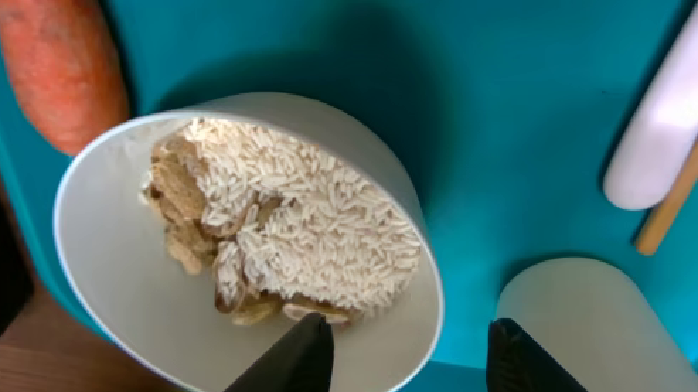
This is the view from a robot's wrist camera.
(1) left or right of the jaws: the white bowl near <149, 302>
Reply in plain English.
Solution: From what I can see, left.
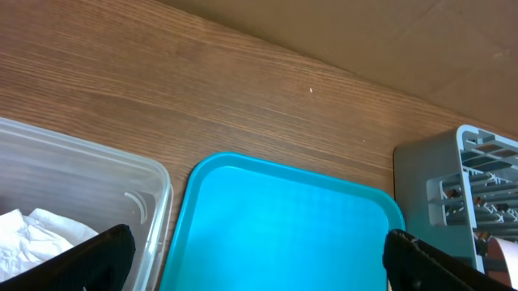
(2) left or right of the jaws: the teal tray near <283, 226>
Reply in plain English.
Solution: From what I can see, right.
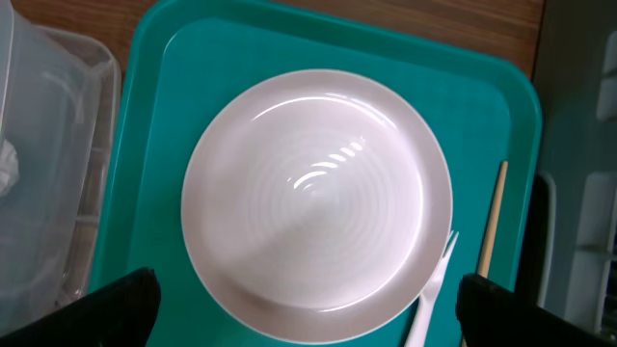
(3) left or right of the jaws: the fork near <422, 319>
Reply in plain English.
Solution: From what I can see, right.
